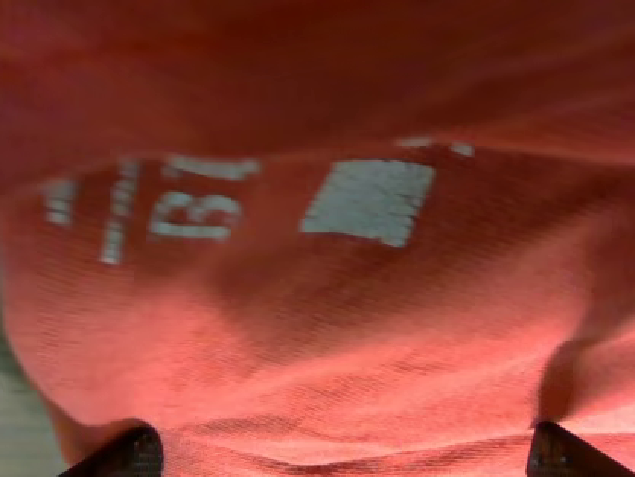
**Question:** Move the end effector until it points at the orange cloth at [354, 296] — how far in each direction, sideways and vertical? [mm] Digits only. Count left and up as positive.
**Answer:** -4, 34

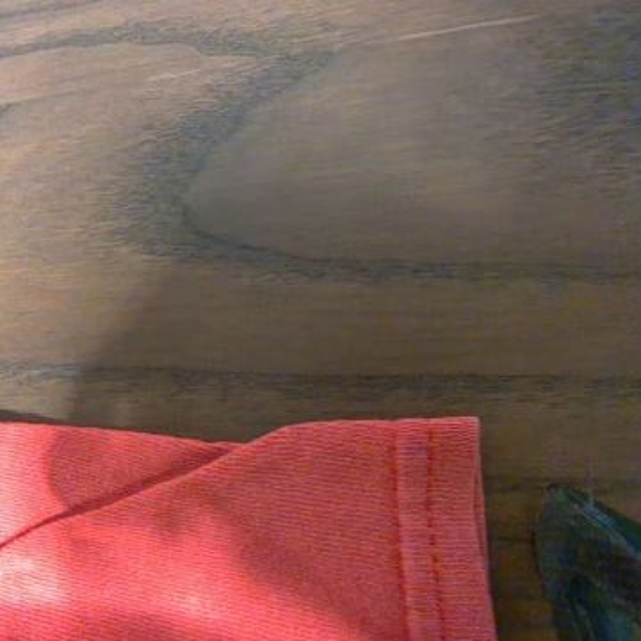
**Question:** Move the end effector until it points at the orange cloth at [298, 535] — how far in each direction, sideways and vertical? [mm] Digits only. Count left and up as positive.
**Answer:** -9, -8

